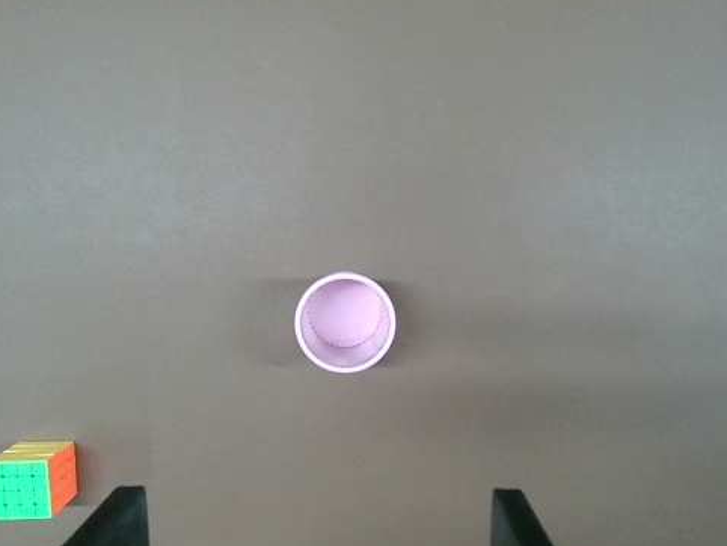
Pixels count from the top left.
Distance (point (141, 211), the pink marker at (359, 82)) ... not in view
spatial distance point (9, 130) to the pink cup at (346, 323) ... 39.5 centimeters
